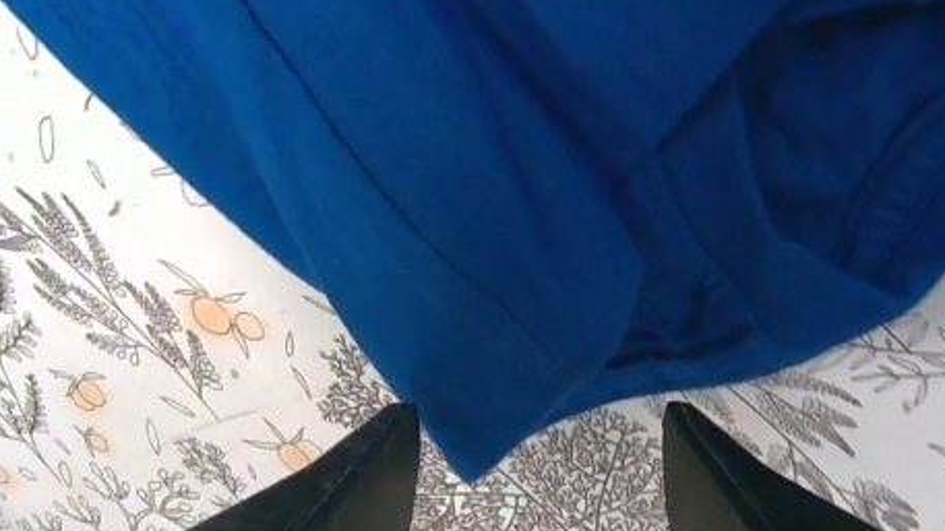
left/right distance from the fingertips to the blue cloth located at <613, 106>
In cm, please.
Close to 1.2 centimetres to the right.
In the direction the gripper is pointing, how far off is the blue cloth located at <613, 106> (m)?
0.033 metres in the pointing direction.
